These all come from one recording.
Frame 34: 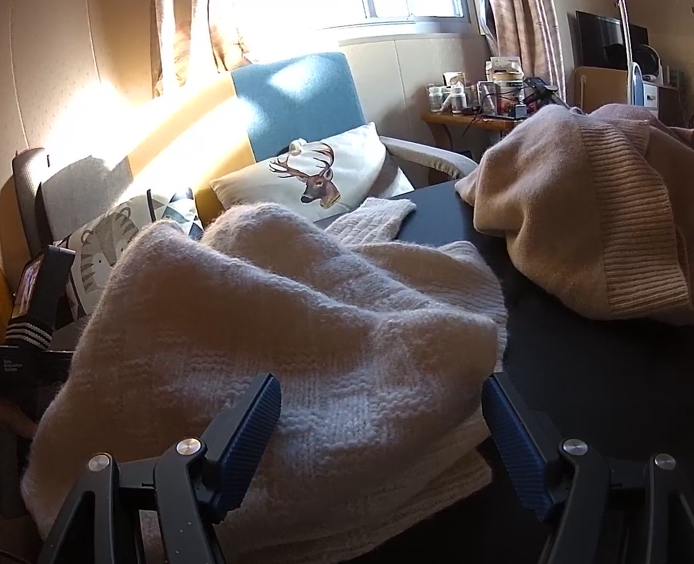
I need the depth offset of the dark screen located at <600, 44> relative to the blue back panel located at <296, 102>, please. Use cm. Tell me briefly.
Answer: 45.9 centimetres more distance.
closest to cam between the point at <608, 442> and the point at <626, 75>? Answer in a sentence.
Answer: The point at <608, 442> sits closer.
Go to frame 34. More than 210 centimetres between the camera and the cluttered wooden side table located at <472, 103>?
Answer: No
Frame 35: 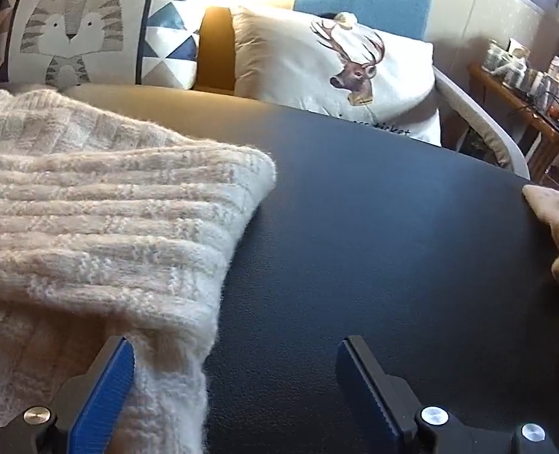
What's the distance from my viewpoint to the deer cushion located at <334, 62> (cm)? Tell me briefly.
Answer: Approximately 71.0 centimetres.
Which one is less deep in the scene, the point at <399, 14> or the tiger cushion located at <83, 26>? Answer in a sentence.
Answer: It's the tiger cushion located at <83, 26>.
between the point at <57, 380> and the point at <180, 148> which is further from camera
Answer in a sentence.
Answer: The more distant is the point at <180, 148>.
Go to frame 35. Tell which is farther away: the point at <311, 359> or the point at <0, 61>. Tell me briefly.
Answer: The point at <0, 61>, by depth.
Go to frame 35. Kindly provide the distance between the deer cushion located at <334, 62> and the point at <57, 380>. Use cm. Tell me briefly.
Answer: Roughly 74.7 centimetres.
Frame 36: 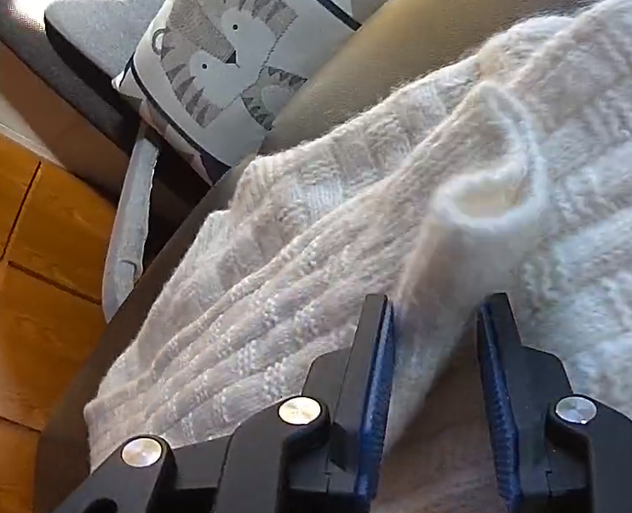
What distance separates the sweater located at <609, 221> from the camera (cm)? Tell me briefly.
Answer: Depth: 11.3 centimetres.
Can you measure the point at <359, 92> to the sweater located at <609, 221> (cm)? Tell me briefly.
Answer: Looks like 20.8 centimetres.
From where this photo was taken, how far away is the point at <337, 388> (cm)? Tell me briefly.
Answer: Depth: 9.8 centimetres.
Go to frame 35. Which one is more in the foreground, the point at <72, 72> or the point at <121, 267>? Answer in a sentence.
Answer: That would be the point at <121, 267>.
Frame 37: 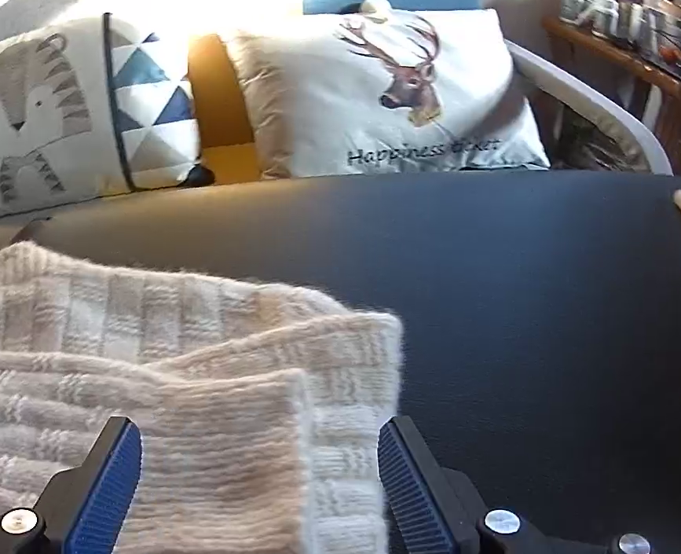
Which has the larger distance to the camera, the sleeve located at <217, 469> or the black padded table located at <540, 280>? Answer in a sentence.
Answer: My answer is the black padded table.
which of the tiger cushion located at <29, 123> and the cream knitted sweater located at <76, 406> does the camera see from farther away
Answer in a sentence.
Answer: The tiger cushion lies farther out.
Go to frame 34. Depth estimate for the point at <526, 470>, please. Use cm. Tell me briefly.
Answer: Around 6.9 centimetres.
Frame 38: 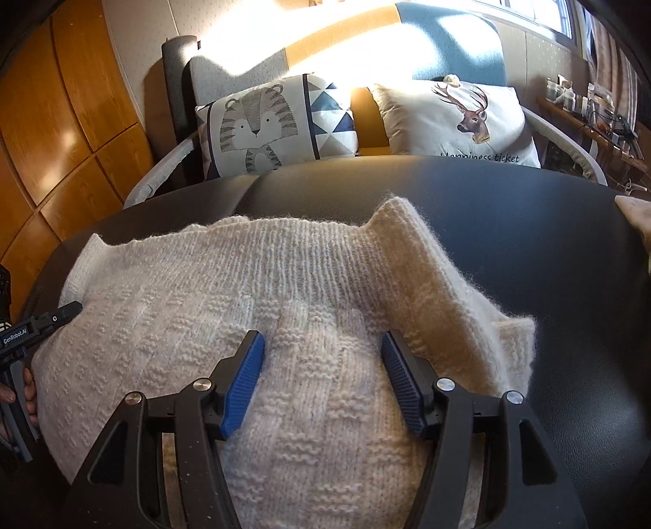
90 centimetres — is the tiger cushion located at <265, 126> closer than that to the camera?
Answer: Yes
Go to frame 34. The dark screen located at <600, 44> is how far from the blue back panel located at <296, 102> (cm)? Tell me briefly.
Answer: approx 220.6 centimetres
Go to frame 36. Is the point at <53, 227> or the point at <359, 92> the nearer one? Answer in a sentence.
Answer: The point at <359, 92> is nearer the lens.
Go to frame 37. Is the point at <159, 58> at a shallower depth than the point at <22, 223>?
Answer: No
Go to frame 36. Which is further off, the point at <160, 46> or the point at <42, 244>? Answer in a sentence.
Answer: The point at <42, 244> is deeper.
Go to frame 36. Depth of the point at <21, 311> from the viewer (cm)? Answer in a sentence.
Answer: Its depth is about 111.8 centimetres.
